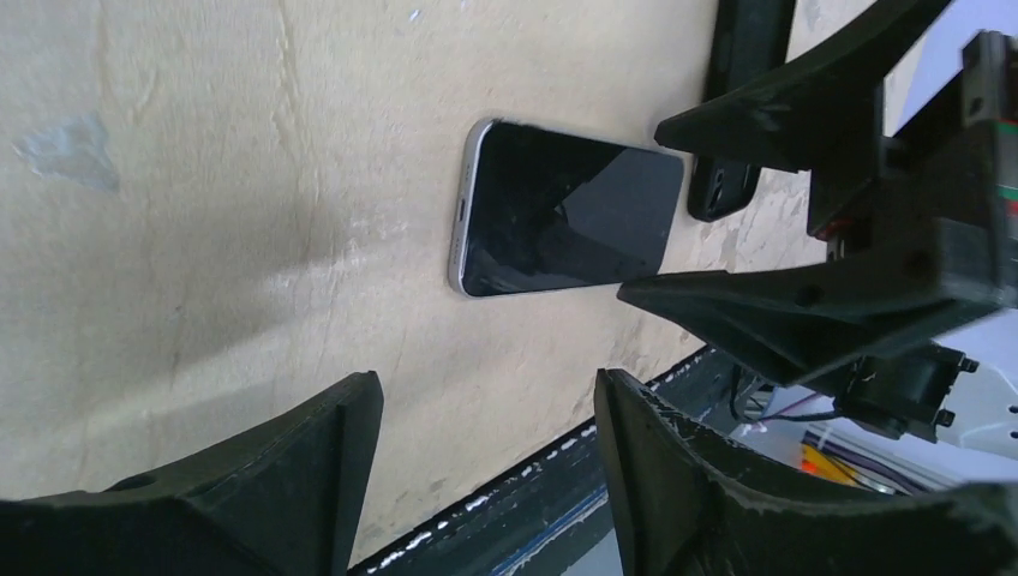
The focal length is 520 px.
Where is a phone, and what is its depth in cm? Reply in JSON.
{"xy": [567, 197], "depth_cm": 23.1}
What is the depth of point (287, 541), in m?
0.089
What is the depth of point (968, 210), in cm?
14.3
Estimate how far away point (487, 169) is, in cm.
19.3
